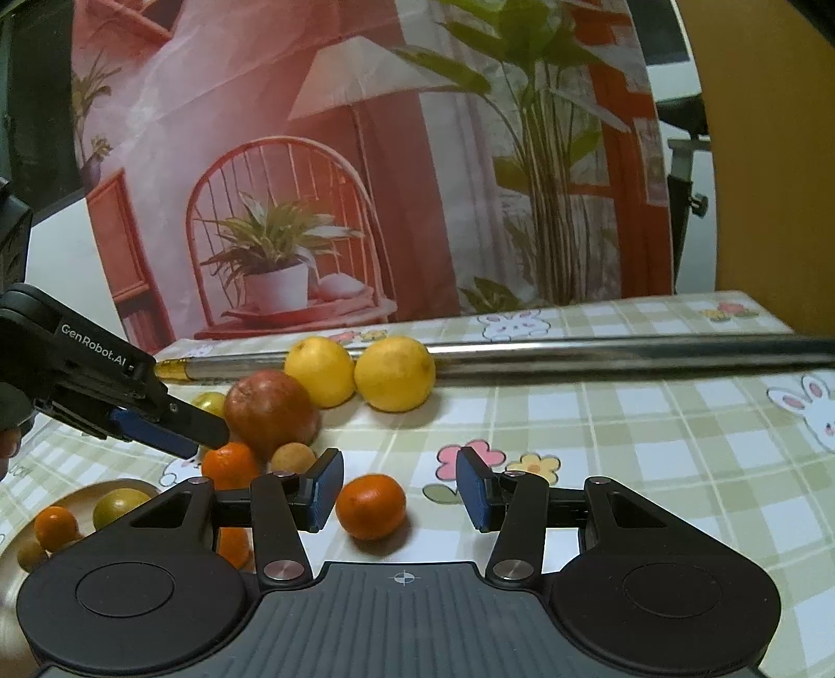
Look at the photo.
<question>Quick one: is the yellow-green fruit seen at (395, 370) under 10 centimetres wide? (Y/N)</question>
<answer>Y</answer>
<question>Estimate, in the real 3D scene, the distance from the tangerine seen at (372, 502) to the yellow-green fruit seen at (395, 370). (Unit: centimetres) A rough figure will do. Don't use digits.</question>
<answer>eleven centimetres</answer>
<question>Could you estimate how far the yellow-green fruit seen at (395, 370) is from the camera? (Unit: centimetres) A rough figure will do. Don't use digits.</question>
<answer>twenty-seven centimetres</answer>
